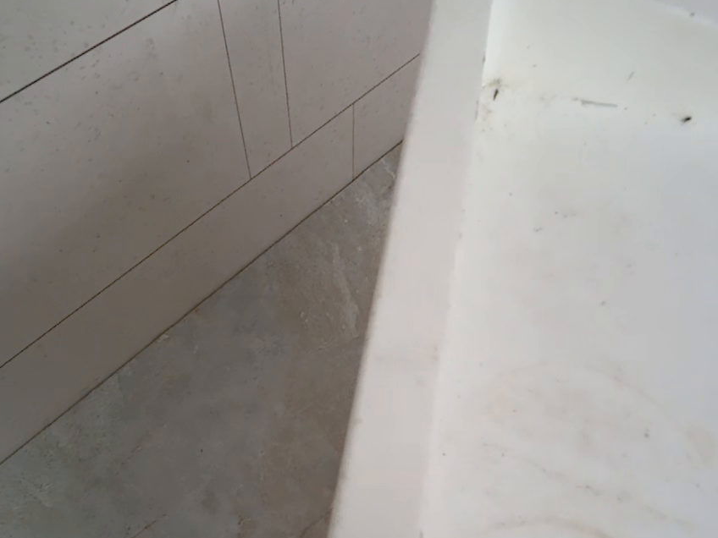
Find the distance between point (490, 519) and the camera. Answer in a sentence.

In this image, the depth of point (490, 519) is roughly 0.110 m.

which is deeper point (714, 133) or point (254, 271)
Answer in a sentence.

Between point (254, 271) and point (714, 133), the one that lies farther from the camera is point (254, 271).

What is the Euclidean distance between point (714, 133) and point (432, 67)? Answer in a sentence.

In the real scene, point (714, 133) and point (432, 67) are separated by 0.093 m, point to point.

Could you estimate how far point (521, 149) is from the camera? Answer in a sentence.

Measured from the camera, point (521, 149) is 0.163 m away.

